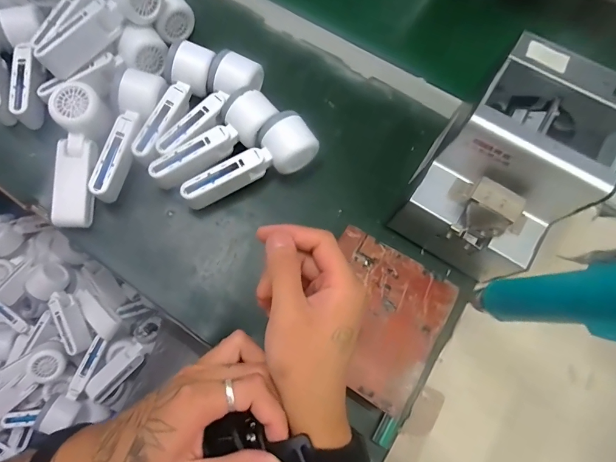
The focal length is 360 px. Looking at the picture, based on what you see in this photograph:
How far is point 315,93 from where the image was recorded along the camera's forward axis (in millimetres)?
489

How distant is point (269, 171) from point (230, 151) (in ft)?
0.174

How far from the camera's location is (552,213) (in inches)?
14.46

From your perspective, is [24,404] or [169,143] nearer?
[169,143]

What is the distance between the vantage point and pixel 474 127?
1.085 ft

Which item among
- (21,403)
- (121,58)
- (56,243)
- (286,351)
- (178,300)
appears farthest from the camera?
(56,243)

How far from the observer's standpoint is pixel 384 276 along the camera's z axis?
38.2 cm

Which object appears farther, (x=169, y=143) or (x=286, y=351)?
(x=169, y=143)

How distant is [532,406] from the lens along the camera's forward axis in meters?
0.396

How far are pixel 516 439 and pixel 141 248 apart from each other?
1.429ft

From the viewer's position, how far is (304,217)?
43.6 centimetres

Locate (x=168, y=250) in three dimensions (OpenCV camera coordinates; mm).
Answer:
(-161, 22, 398)

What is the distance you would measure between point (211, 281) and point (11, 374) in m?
0.451

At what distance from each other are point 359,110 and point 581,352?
0.368 metres

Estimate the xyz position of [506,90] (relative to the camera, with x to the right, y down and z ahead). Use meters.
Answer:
(0.194, -0.140, 0.387)

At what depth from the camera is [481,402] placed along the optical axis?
0.391 meters

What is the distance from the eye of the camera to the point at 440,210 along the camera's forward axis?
36.8 centimetres

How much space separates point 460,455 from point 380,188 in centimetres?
29.2

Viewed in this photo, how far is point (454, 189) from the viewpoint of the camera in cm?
37.4

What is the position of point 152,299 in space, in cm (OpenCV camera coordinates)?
(-17.0, 7.5, 37.6)

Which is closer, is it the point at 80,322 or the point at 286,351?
the point at 286,351

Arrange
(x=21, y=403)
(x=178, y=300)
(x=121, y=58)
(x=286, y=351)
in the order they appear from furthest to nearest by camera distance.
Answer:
(x=21, y=403), (x=121, y=58), (x=178, y=300), (x=286, y=351)

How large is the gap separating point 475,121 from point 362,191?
158 millimetres
